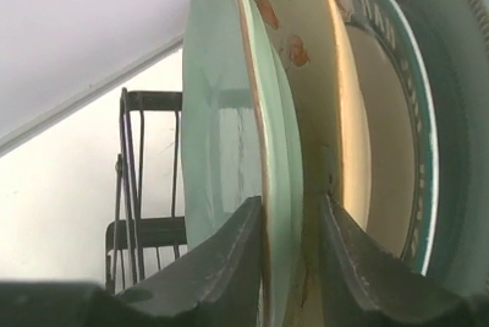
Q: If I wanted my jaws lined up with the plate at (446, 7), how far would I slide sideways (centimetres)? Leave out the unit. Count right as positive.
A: +5.9
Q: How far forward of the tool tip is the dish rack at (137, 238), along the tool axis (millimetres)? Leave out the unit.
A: 43
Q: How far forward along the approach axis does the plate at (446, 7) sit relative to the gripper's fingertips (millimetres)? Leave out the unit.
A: 73
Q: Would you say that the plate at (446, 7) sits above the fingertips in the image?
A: yes
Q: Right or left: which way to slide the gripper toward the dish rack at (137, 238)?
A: left
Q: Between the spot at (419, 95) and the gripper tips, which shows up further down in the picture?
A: the gripper tips
